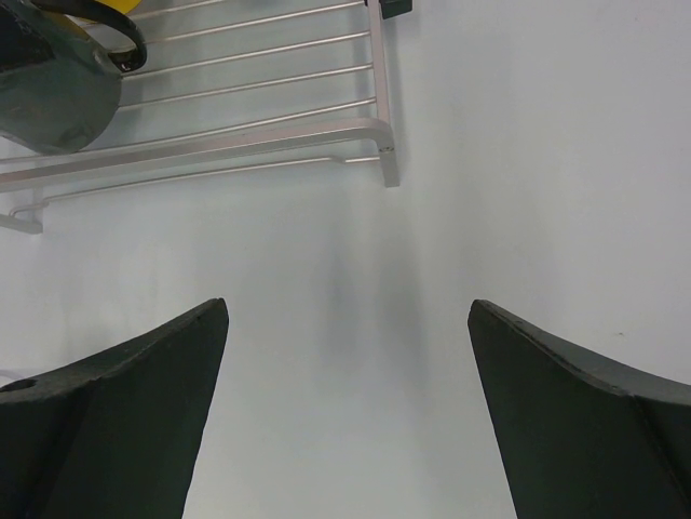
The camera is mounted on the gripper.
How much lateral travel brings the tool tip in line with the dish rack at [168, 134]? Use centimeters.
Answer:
About 14 cm left.
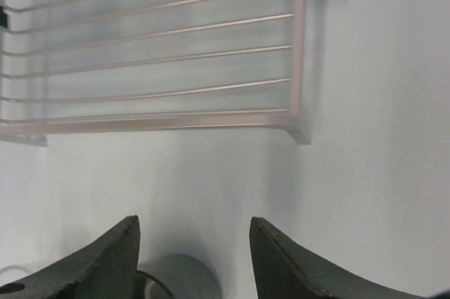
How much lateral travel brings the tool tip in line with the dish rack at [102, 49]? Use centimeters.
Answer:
About 10 cm left.
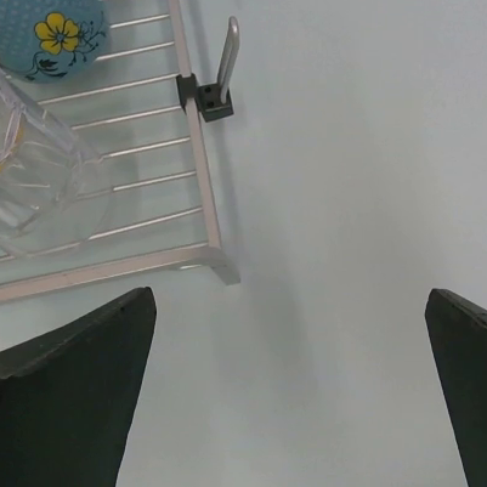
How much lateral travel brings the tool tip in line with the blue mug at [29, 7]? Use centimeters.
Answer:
About 14 cm left.
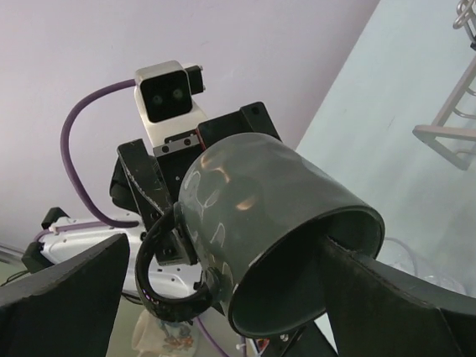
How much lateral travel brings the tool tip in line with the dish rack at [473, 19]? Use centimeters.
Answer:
About 25 cm right.
